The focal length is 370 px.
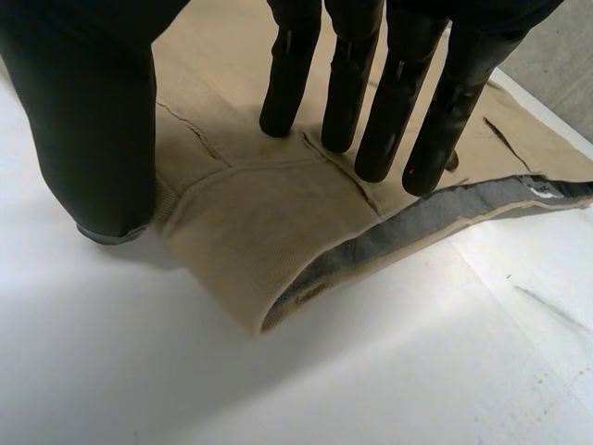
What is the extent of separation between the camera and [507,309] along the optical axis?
16.9 centimetres

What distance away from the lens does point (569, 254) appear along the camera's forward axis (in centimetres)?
22.3

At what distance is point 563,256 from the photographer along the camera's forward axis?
0.717 feet

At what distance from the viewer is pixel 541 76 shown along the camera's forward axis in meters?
0.607

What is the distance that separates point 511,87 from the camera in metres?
0.596

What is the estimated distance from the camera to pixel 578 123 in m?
0.575

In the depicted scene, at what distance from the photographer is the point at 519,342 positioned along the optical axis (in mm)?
158

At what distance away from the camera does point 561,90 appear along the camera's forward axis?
1.932 feet

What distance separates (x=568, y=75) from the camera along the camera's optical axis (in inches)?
22.79

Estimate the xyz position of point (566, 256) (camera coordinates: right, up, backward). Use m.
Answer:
(0.166, -0.022, -0.219)
